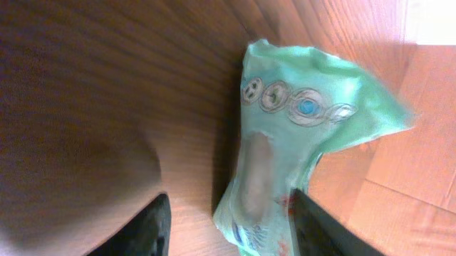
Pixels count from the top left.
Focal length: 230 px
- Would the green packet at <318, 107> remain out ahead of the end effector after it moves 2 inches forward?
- No.
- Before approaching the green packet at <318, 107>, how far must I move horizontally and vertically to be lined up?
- Right: 1.5 inches / up: 1.5 inches.
